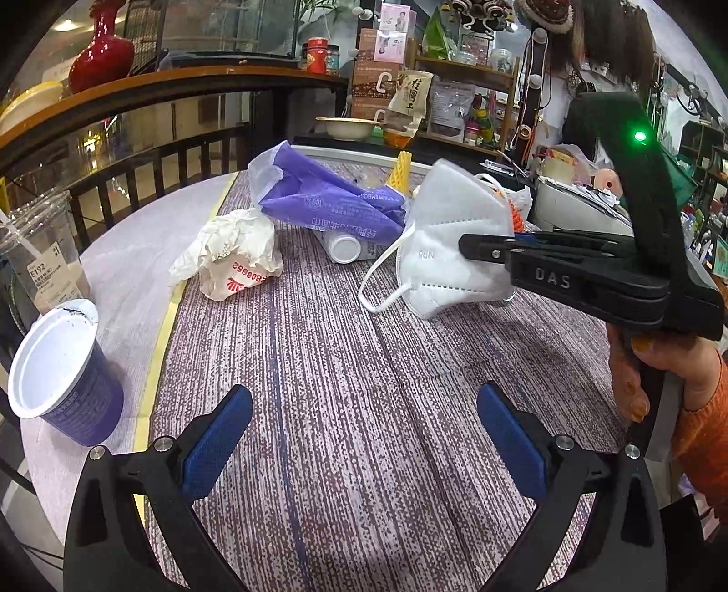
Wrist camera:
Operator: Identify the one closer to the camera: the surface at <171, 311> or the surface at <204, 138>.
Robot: the surface at <171, 311>
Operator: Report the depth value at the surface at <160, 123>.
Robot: 2.90 meters
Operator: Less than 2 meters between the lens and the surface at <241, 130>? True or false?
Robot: true
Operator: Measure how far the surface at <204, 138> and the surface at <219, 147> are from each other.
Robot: 0.13 meters
